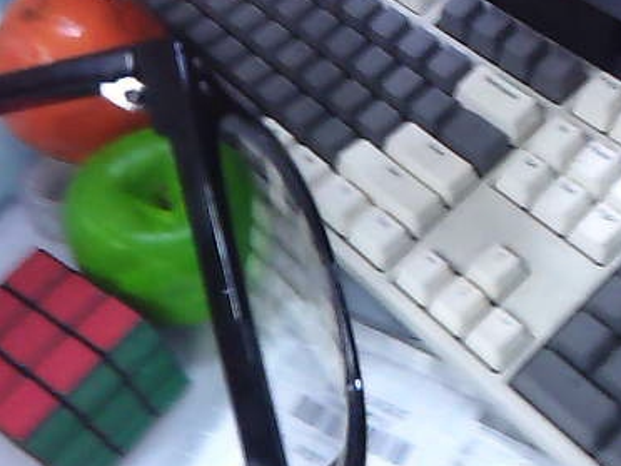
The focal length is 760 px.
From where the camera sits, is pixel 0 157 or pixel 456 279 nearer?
pixel 456 279

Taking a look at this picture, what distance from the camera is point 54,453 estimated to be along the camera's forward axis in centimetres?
27.2

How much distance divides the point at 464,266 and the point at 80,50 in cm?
17.2

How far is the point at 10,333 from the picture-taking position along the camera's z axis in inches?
11.02

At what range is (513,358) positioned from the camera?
0.865 ft

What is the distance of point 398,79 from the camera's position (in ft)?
1.080

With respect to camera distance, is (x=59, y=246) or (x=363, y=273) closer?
(x=363, y=273)

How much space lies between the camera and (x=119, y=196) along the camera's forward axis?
29.7 centimetres

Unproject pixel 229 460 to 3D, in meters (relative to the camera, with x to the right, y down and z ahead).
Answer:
(-0.030, 0.086, 0.290)

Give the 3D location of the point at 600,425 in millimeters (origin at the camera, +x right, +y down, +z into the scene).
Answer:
(95, 63, 239)

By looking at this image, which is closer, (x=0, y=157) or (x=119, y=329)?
(x=119, y=329)

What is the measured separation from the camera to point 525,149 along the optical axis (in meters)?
0.300

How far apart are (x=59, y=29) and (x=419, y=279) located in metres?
0.171

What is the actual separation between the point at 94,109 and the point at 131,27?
37 mm

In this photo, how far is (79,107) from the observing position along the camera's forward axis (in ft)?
1.038

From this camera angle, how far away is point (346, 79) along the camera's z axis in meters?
0.341

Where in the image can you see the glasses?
(274,373)
